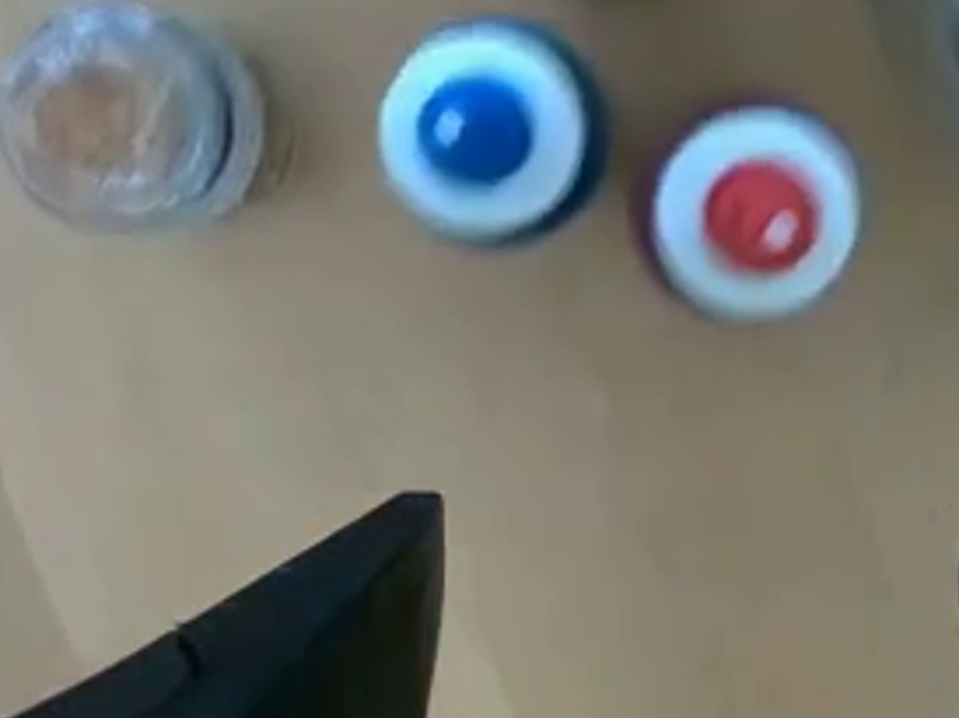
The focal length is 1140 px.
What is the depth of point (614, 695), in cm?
26.5
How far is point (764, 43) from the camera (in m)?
0.241
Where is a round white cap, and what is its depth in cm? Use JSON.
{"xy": [761, 281], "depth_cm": 15.1}
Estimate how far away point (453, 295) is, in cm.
25.0
